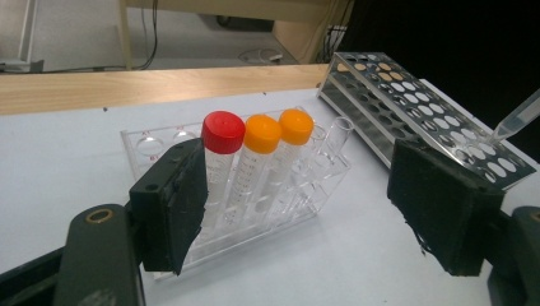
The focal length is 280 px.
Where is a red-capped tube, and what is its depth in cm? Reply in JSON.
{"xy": [223, 131], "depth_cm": 13.1}
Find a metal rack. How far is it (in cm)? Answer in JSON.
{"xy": [409, 96], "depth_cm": 33.7}
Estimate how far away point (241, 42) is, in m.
2.090
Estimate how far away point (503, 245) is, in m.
0.064
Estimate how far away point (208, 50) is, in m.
1.879
